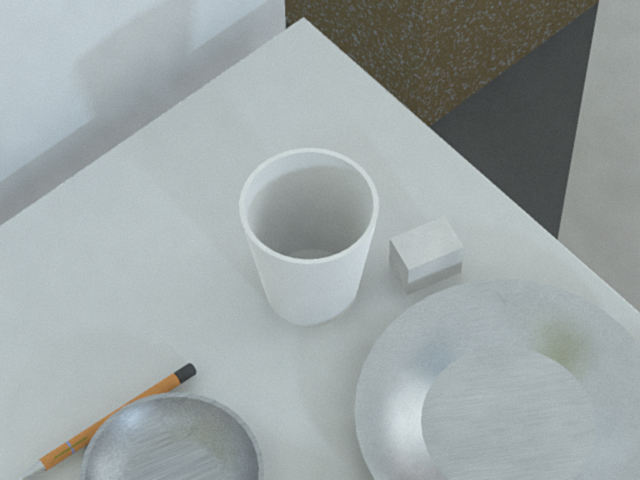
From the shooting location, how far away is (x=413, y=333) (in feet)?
3.768

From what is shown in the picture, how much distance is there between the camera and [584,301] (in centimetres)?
115.5

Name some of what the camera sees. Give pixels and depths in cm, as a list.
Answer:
- cup (309, 224): 117.7 cm

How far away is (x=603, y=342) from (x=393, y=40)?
117.6 cm

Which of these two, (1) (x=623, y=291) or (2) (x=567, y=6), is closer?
(1) (x=623, y=291)

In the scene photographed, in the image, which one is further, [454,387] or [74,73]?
[74,73]

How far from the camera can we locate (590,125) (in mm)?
1786

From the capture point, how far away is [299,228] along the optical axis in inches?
46.40

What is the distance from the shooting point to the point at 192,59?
1.305 meters

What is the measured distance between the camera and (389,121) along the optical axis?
1.253 m

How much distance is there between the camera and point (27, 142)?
4.046 ft

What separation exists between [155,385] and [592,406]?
0.857 feet

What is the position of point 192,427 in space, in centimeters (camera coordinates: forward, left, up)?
(112.4, 7.5, -11.1)

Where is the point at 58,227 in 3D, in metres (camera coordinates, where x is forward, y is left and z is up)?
(1.211, 0.166, 0.008)

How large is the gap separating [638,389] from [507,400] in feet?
0.254

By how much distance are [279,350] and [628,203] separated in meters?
0.736

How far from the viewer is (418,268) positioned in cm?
116.0

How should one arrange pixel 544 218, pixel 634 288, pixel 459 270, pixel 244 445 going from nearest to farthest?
pixel 244 445 < pixel 459 270 < pixel 634 288 < pixel 544 218
